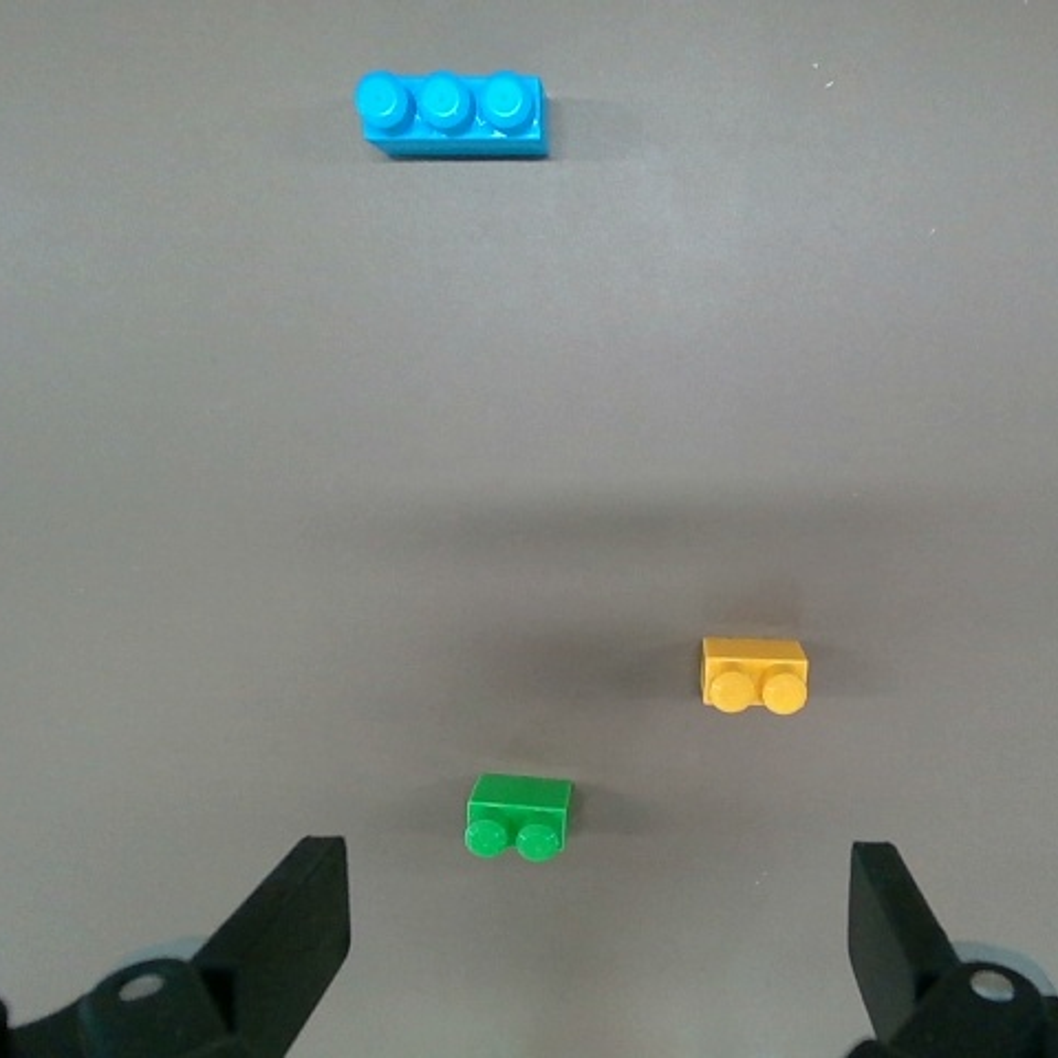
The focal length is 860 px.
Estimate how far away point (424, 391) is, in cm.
51.7
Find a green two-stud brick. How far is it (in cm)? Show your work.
Position in the image: (514, 810)
Edges: (467, 813), (568, 822)
Apparent span = √((568 - 467)² + (822 - 813)²) = 101 px
Real span ≈ 6.4 cm
Depth = focal length × real span / apparent span = 860 × 6.4 / 101 = 54.5 cm
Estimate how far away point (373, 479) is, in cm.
52.9
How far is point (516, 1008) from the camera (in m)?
0.62
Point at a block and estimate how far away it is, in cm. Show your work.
Position in the image: (417, 115)
Edges: (360, 114), (545, 114)
Apparent span = 545 - 360 = 185 px
Real span ≈ 9.6 cm
Depth = focal length × real span / apparent span = 860 × 9.6 / 185 = 44.6 cm
